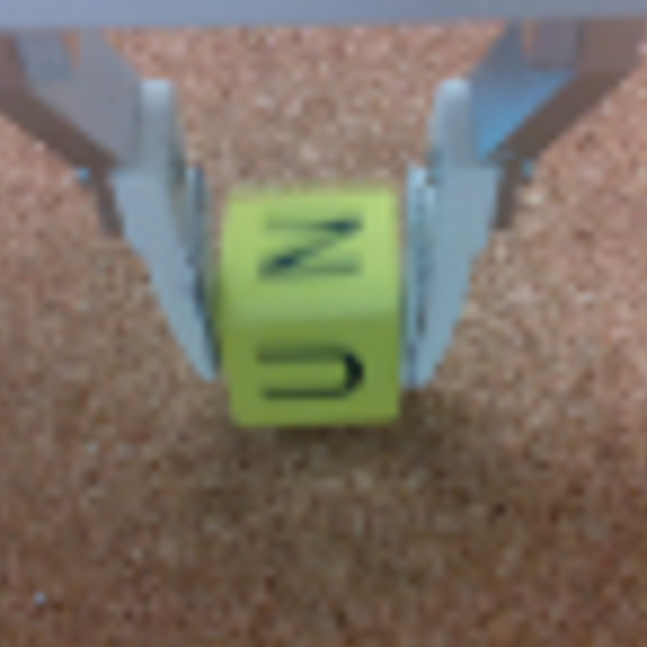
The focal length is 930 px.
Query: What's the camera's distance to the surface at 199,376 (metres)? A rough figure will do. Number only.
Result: 0.21
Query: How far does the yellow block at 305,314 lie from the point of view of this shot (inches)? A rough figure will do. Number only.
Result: 7
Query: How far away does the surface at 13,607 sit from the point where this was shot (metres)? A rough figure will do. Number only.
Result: 0.19
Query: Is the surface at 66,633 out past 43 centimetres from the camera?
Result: no
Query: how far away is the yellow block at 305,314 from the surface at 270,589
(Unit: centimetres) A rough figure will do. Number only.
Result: 6
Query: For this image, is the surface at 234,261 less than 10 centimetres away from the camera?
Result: no
